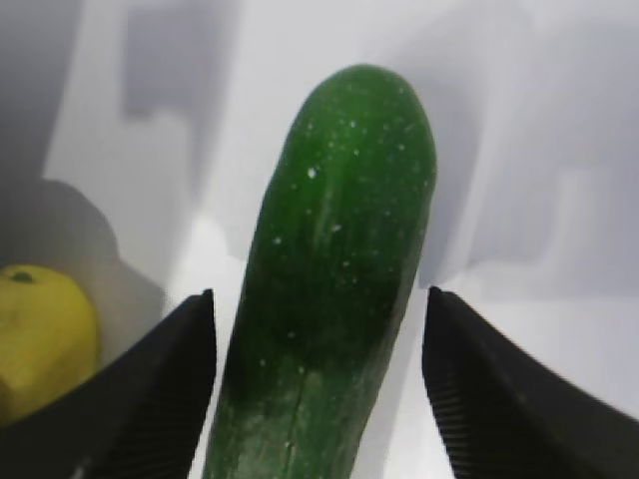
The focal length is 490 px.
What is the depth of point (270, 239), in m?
0.110
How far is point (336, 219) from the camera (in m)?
0.103
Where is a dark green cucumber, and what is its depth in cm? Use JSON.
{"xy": [331, 268], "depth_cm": 10.4}
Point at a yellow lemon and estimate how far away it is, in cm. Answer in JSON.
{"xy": [47, 314], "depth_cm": 13.4}
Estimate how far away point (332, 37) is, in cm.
14.4
